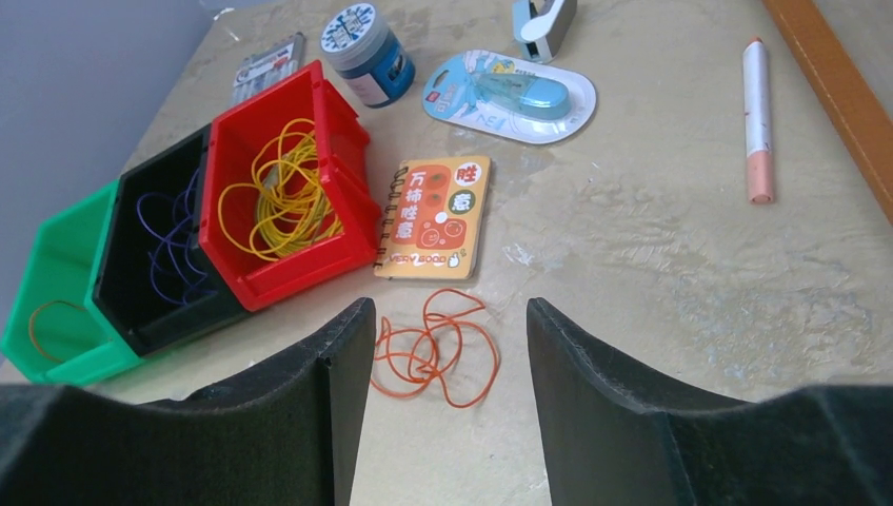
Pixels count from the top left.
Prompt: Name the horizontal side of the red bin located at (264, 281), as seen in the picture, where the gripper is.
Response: right

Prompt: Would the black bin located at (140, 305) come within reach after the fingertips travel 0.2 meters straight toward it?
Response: No

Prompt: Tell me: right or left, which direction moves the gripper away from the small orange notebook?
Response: right

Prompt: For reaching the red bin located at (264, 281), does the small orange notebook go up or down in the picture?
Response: down

